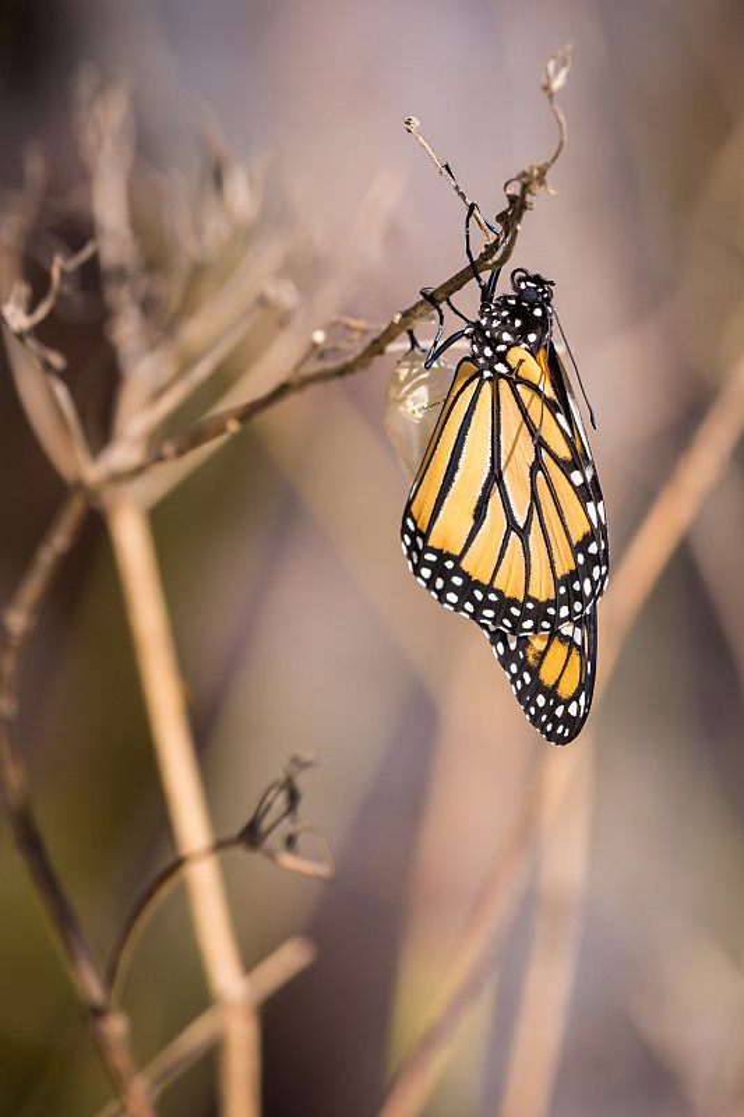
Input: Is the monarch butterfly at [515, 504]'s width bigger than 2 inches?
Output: No.
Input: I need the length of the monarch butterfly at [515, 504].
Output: 2.7 inches.
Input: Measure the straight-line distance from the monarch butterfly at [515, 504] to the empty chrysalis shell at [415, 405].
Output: 1.0 inches.
